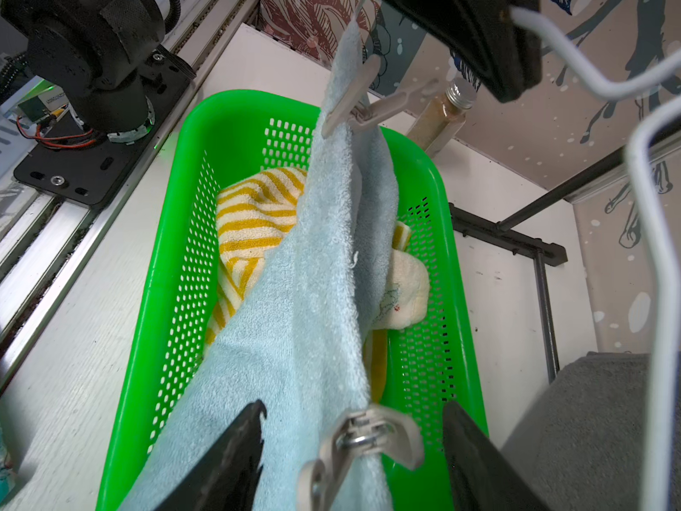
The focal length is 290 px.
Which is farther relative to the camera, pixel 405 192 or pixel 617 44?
pixel 617 44

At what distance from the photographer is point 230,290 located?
27.7 cm

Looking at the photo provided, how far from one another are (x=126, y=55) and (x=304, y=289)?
0.222m

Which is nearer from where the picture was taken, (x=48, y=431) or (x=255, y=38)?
(x=48, y=431)

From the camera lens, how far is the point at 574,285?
1.650 feet

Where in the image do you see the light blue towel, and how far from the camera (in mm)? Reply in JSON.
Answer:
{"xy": [314, 288], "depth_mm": 169}

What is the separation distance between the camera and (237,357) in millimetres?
214

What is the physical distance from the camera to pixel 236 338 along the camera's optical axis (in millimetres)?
222

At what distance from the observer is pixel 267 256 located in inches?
9.39

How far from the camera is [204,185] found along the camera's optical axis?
261 millimetres

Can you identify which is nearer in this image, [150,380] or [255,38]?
[150,380]

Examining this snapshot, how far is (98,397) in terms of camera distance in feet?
0.806

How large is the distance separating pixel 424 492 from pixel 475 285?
26.5 cm

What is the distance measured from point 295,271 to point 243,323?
5.7 cm

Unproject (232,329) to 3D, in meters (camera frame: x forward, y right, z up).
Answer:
(0.222, -0.081, -0.052)

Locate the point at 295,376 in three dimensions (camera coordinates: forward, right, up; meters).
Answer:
(0.214, -0.032, -0.083)

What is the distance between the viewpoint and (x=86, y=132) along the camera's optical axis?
0.297m

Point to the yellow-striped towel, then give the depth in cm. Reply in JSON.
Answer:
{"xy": [251, 212], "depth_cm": 25.5}

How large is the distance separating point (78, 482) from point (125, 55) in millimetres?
304
